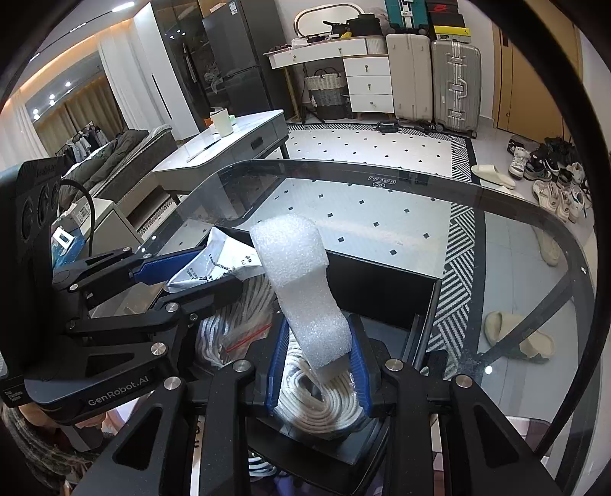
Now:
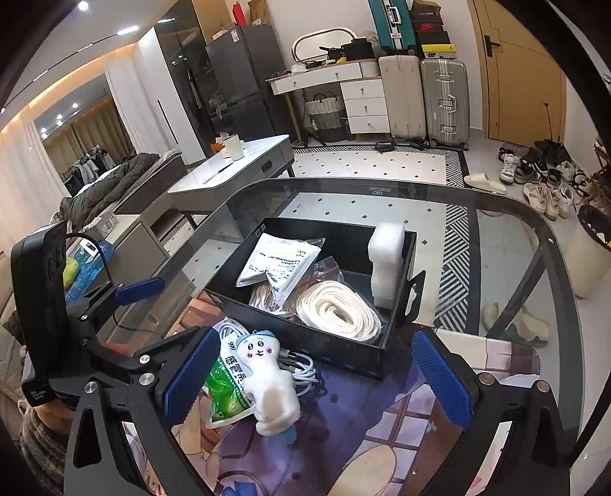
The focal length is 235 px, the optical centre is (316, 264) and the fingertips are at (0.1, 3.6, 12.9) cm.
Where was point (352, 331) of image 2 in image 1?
[326, 416]
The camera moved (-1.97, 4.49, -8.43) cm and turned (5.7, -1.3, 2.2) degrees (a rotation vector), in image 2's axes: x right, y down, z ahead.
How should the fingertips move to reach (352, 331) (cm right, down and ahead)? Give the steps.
In image 1: (326, 416)
Lens distortion: too large to triangulate
Estimated depth ~ 19.7 cm
Right of the camera ~ 3.1 cm
Down from the camera ~ 5.8 cm
From the fingertips = (right, down, depth) - fingertips = (3.1, 5.8, 19.7) - (0.1, 3.6, 12.9) = (3.0, 2.2, 6.8) cm
Between the fingers? no
